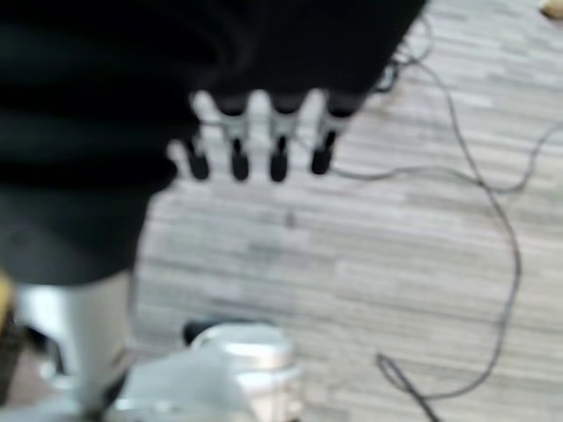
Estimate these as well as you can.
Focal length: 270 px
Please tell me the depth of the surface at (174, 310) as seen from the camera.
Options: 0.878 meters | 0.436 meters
0.436 meters
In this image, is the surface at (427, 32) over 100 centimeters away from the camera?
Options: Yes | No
No
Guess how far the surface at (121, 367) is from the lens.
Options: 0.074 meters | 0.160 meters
0.074 meters
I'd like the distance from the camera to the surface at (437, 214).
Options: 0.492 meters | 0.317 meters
0.492 meters
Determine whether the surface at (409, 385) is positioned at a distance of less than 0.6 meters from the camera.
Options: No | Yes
Yes
